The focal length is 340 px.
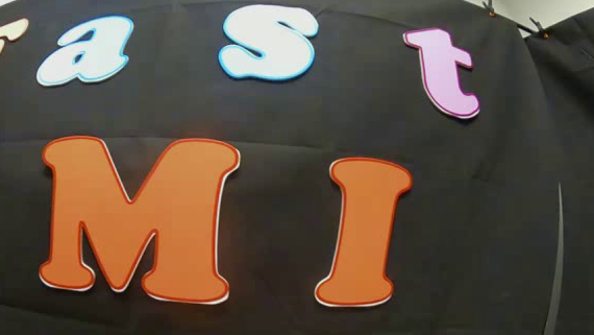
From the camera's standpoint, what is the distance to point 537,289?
26.06 inches

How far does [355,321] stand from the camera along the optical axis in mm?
575

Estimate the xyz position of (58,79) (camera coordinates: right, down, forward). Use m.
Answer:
(-0.476, -0.247, 0.563)

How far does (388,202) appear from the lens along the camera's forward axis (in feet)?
2.024

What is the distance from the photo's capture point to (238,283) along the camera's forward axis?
546mm

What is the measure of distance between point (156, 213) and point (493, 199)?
2.308ft

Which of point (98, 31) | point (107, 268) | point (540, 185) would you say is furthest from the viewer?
point (540, 185)

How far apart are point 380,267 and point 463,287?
22.1cm

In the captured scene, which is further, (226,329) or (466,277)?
(466,277)

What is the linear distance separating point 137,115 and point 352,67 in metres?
0.433

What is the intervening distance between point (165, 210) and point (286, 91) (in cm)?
33.0

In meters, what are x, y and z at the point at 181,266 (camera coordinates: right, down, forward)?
(-0.197, 0.187, 0.528)

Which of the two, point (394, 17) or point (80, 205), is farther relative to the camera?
point (394, 17)

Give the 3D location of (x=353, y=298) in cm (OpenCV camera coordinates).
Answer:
(11.2, 27.1, 57.8)

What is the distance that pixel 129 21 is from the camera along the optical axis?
0.628 m

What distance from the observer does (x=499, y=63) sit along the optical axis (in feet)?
2.602

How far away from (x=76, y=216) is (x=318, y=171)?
0.446m

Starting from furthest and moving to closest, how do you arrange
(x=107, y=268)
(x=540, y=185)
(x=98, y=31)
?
(x=540, y=185) → (x=98, y=31) → (x=107, y=268)

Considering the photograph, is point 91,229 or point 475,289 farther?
point 475,289

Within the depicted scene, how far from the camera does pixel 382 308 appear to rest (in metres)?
0.589

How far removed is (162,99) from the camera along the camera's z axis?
23.13 inches

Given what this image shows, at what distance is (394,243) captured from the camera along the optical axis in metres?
0.612

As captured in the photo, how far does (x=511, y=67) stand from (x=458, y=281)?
0.700 m
